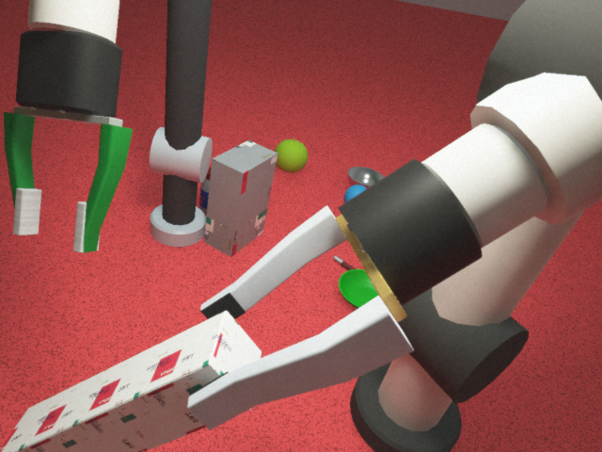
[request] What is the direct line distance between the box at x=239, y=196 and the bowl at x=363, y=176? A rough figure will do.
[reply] They're about 46 centimeters apart.
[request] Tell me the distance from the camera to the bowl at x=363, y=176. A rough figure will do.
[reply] Maybe 112 centimeters.
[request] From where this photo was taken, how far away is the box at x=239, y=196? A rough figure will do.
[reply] Roughly 74 centimeters from the viewpoint.
